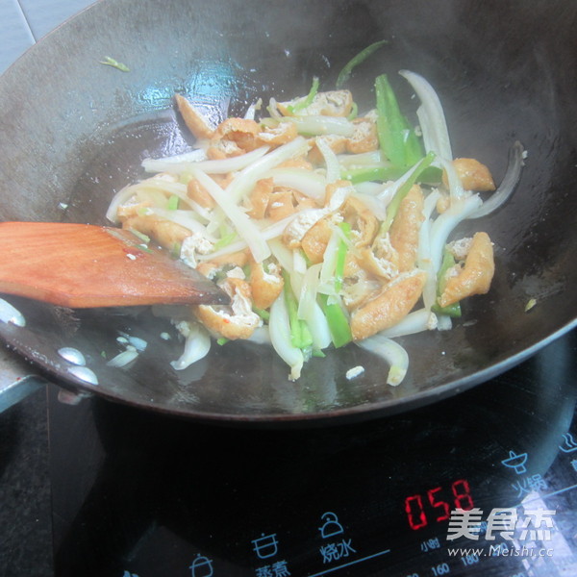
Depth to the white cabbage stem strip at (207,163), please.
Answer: 43.1 cm
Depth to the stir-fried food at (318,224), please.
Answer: 39.5 cm
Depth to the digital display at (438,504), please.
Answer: 32.7 cm
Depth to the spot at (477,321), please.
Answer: 37.6 cm
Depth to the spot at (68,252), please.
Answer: 34.3 cm
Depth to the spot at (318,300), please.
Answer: 39.2 cm
